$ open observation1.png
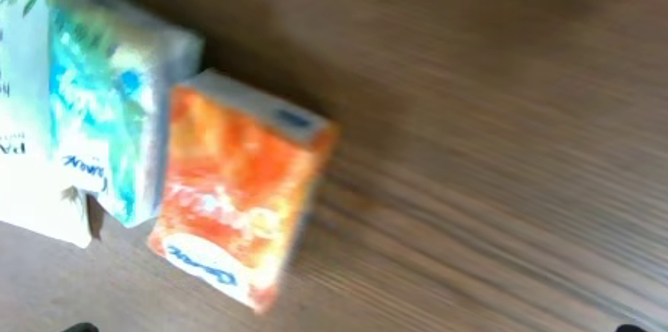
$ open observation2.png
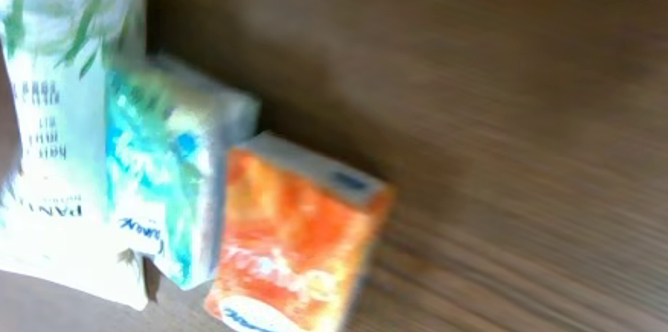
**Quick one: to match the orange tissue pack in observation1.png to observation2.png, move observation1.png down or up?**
down

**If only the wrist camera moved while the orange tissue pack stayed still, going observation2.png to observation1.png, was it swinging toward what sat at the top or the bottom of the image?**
the bottom

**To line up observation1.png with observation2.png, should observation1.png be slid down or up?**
down

